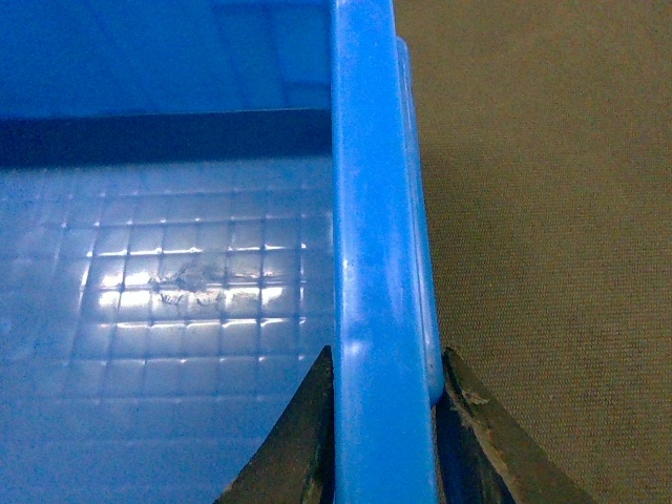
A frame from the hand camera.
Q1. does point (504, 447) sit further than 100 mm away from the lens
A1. No.

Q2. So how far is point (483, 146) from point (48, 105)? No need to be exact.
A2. About 294 mm, straight-line.

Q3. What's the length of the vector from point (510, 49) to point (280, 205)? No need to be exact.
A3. They're about 228 mm apart.

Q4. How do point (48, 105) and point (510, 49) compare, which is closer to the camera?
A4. Point (48, 105).

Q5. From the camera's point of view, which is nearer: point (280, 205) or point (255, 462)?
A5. Closer: point (255, 462)

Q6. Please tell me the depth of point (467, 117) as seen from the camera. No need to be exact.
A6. 303 mm, roughly.

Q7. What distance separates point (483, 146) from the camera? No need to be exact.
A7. It's about 291 mm away.

